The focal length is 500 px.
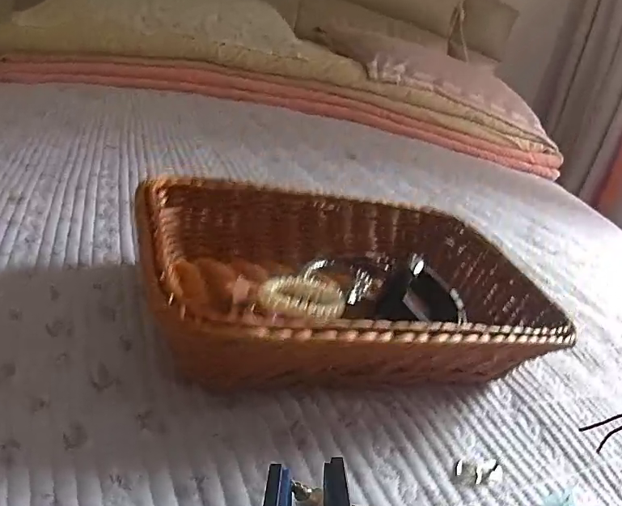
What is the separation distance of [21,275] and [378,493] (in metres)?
0.270

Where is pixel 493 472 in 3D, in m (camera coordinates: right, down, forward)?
(0.108, 0.124, 0.256)

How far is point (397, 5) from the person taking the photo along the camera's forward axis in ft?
5.665

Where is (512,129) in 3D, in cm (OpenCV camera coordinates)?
(62.6, -41.1, 146.1)

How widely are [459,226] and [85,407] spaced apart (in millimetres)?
345

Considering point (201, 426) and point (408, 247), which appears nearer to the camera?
point (201, 426)

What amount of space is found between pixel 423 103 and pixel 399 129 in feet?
0.371

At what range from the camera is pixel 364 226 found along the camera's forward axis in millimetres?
417

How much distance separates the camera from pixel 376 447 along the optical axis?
0.251m

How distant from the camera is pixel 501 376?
341mm

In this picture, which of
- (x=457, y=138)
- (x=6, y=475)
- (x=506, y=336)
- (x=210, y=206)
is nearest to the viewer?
(x=6, y=475)

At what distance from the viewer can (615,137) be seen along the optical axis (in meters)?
1.839

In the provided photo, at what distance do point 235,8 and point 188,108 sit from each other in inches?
18.19

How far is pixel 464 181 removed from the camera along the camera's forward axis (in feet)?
3.252

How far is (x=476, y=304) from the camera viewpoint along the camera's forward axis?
399 millimetres

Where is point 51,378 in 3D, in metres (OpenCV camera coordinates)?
(-0.137, 0.060, 0.230)

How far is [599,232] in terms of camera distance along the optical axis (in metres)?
1.080

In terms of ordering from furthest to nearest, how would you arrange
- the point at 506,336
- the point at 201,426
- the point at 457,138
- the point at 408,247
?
the point at 457,138
the point at 408,247
the point at 506,336
the point at 201,426

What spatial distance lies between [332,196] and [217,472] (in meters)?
0.247

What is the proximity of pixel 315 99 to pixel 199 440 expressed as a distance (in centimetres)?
109.0

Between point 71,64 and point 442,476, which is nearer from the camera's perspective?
point 442,476

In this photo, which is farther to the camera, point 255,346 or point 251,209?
point 251,209

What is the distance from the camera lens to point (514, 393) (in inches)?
13.31
